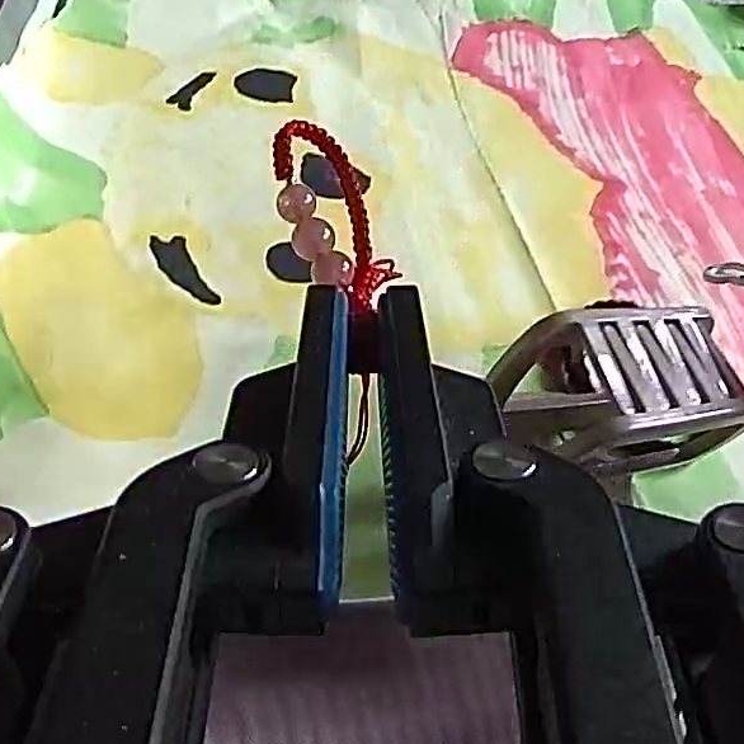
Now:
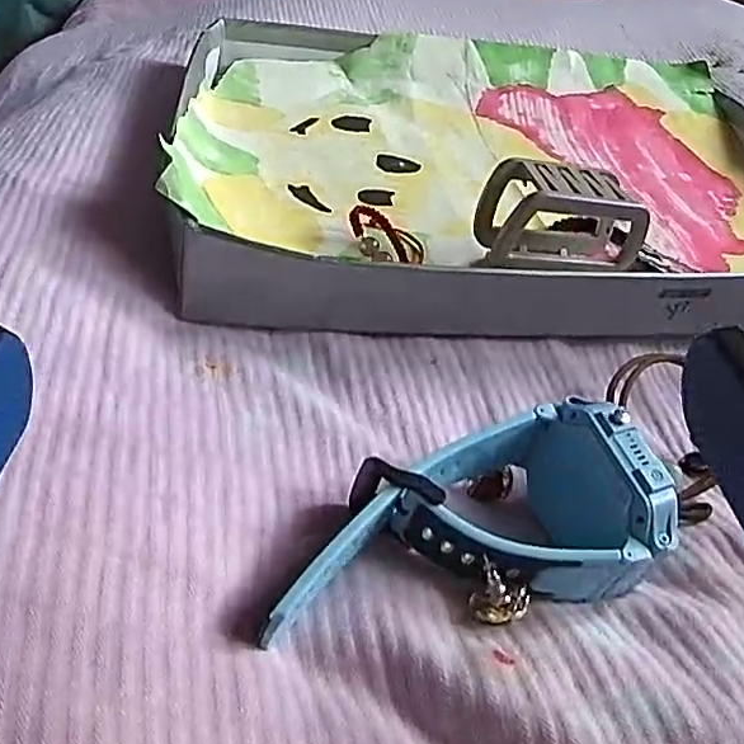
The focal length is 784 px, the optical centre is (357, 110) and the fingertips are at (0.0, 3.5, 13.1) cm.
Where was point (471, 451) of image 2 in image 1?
out of view
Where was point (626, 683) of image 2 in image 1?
out of view
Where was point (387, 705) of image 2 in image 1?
out of view
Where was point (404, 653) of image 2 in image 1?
out of view
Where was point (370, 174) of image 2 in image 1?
[289, 202]
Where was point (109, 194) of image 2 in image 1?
out of view
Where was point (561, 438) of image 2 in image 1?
out of view
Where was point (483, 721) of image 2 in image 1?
out of view
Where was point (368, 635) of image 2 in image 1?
out of view
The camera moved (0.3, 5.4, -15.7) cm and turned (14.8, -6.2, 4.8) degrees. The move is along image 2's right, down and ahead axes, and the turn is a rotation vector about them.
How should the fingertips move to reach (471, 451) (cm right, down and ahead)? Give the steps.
In image 1: out of view, so can't triangulate
Depth: about 18.4 cm
Right of the camera: about 2.9 cm
Down from the camera: about 8.7 cm
Offset = (right, down, depth) - fingertips = (2.9, 8.7, 18.4) - (0.0, 3.5, 13.1) = (2.9, 5.2, 5.3) cm
If I closed now, would that point be between the fingertips? no
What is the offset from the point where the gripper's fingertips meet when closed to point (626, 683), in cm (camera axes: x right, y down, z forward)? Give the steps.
In image 1: out of view, so can't triangulate
Depth: about 13.0 cm
Right of the camera: about 5.9 cm
Down from the camera: about 12.6 cm
Offset = (right, down, depth) - fingertips = (5.9, 12.6, 13.0) - (0.0, 3.5, 13.1) = (5.9, 9.1, -0.1) cm
If I closed now, would that point be between the fingertips? no
